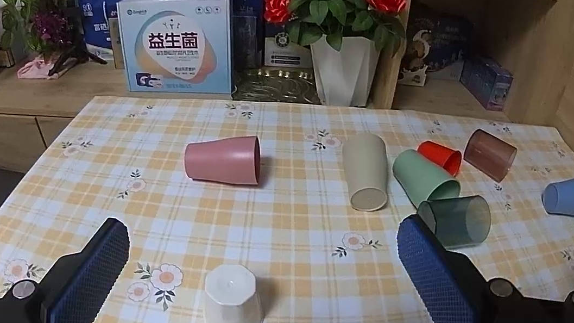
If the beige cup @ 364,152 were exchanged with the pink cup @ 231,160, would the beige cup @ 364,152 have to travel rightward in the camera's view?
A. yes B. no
B. no

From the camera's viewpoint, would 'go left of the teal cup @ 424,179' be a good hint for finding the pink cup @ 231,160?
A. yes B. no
A. yes

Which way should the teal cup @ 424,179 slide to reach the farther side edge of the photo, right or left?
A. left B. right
A. left

